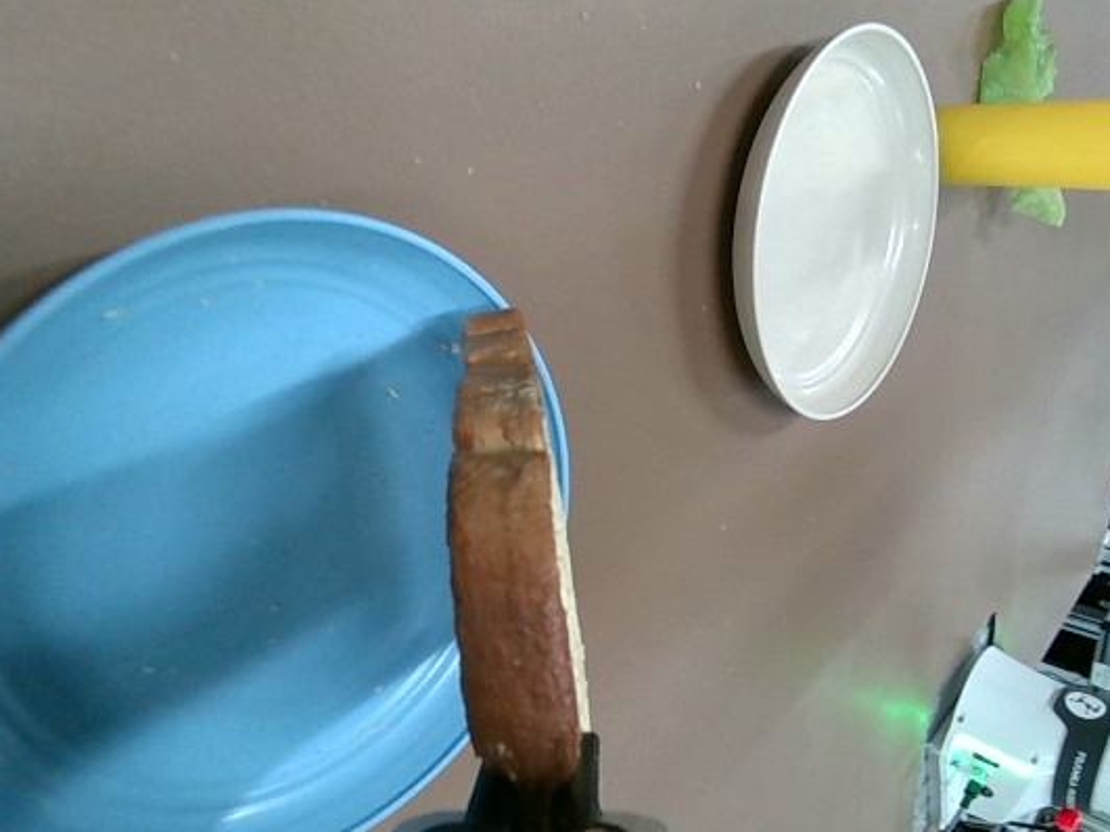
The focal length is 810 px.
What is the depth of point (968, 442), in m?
0.738
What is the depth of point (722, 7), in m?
0.349
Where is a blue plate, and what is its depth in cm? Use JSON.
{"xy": [189, 667], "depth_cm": 22.9}
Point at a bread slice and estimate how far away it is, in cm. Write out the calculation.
Location: (517, 630)
Opposite edges: (452, 558), (567, 545)
Apparent span = √((567 − 452)² + (558 − 545)²) = 116 px
Physical span ≈ 2.0 cm
Distance = focal length × physical span ÷ apparent span = 810 × 2.0 ÷ 116 = 14.0 cm
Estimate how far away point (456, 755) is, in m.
0.328
